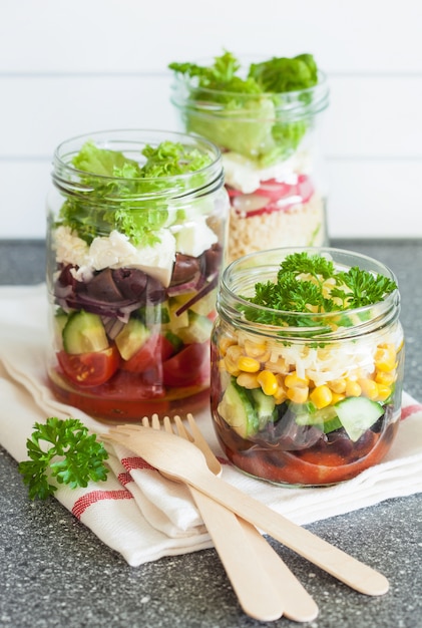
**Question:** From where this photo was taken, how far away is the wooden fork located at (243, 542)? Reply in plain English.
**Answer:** Around 738 millimeters.

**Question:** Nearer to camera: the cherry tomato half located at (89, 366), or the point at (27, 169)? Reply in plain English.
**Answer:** Looks like the cherry tomato half located at (89, 366).

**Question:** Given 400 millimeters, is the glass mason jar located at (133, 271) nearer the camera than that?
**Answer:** no

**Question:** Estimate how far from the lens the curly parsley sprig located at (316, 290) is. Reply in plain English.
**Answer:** Close to 784 millimeters.

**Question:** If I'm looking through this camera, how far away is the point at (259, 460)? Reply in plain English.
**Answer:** The camera is 804 millimeters from the point at (259, 460).

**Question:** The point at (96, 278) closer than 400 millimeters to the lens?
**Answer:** no

